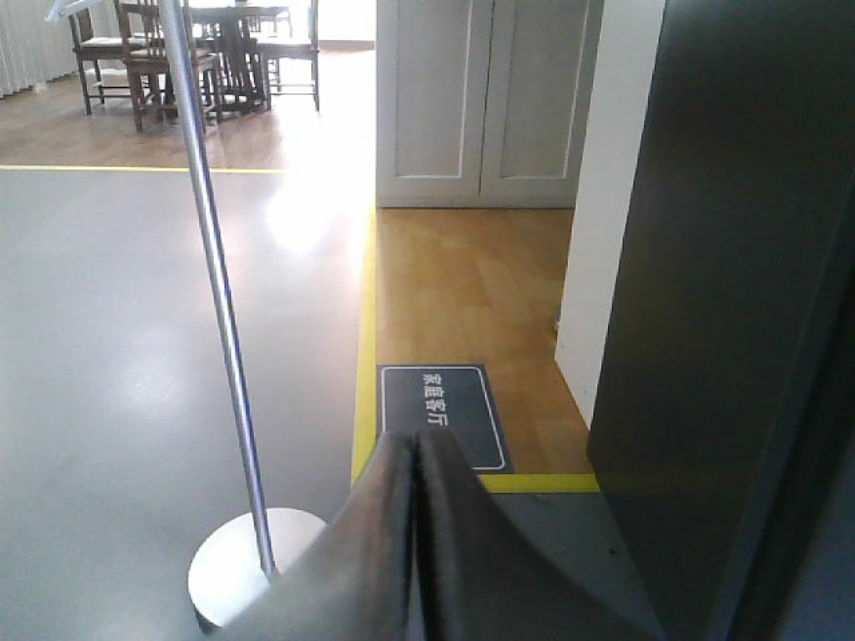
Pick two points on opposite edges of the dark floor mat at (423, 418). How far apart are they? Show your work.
Actual size ≈ 29.4 cm
Endpoints: (380, 418), (497, 418)
Apparent size = 497 - 380 = 117 px
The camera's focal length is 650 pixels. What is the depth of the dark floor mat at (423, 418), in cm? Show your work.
Depth = focal length * actual size / apparent size = 650 * 29.4 / 117 = 163.3 cm
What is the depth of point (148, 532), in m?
1.316
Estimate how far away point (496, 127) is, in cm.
289.6
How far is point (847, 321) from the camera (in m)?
0.327
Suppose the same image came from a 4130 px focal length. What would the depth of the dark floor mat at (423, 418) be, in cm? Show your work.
Depth = focal length * actual size / apparent size = 4130 * 29.4 / 117 = 1037.8 cm
